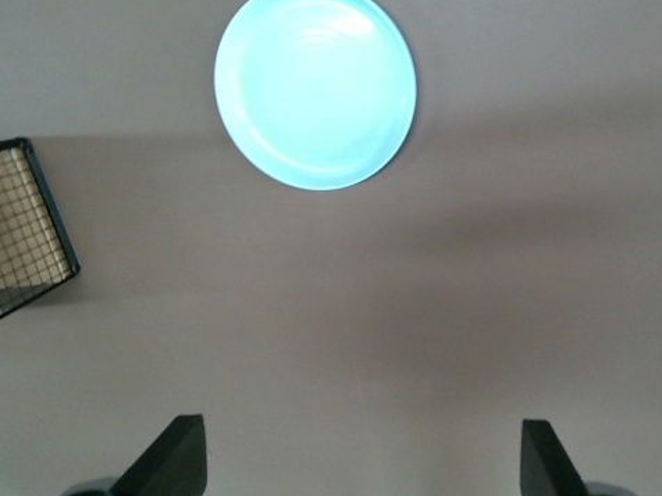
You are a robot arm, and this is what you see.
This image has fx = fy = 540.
Along the approach axis only, how far from the fingertips to the plate at (315, 75)?
=> 0.355 metres
Where's the plate at (315, 75) relative to the claw, left or right?
=> left
How far above or below the gripper's pointing line does the plate at (315, 75) sit in the in-hand camera?
=> 0.169 metres up
